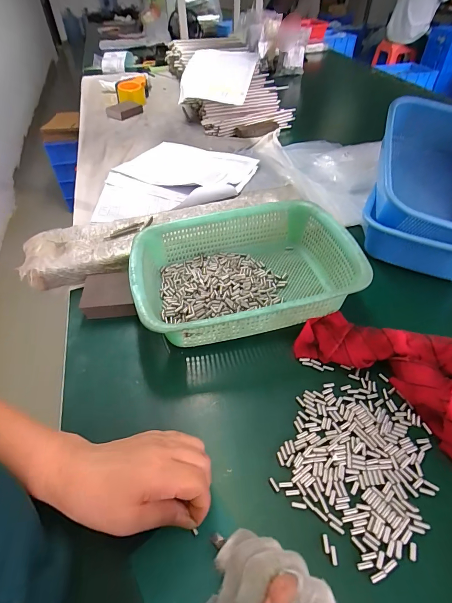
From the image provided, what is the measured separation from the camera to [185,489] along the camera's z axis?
26.8 centimetres

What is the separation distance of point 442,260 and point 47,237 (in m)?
0.62

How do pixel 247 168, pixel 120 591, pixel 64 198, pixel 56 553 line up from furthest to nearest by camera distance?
pixel 64 198
pixel 247 168
pixel 120 591
pixel 56 553

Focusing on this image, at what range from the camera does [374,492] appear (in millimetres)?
315

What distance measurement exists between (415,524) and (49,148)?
2.05 metres

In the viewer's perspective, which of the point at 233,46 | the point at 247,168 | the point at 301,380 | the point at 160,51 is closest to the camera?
the point at 301,380

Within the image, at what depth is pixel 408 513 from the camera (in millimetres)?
302

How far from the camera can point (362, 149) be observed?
790mm

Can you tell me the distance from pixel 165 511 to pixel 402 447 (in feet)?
0.80

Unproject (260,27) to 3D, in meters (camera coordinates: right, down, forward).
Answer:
(0.143, -1.144, 1.385)

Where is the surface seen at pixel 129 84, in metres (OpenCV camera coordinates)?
(-0.327, -0.734, 1.122)

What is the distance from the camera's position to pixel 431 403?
34.6 centimetres

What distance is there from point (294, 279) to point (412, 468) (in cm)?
28.3

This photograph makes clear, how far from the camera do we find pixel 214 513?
308 mm

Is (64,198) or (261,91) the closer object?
(261,91)

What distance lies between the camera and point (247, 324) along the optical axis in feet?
1.34

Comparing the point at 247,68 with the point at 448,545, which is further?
the point at 247,68

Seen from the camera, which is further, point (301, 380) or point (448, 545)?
point (301, 380)

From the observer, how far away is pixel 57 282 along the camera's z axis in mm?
505

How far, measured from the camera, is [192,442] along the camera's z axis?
1.023ft

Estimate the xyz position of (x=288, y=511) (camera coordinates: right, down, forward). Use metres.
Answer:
(0.058, 0.194, 0.306)

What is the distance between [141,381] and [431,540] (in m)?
0.33

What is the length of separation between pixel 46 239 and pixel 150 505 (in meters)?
0.44
